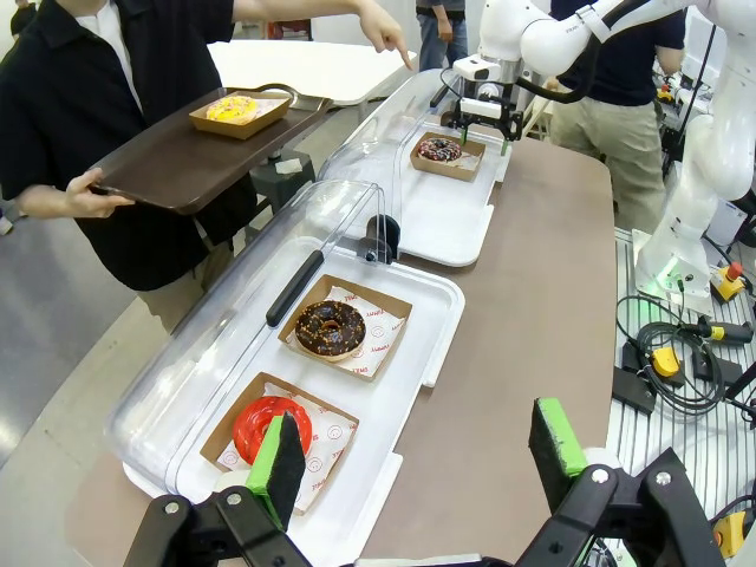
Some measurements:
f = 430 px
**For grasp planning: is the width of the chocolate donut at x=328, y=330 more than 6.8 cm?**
Yes

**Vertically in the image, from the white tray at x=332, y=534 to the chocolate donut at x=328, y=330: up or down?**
Up

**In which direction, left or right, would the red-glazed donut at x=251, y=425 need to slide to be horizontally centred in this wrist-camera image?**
Right

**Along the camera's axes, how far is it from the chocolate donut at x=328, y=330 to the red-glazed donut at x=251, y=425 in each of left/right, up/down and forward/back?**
Left by 8.2 cm, down by 10.4 cm, back by 9.7 cm

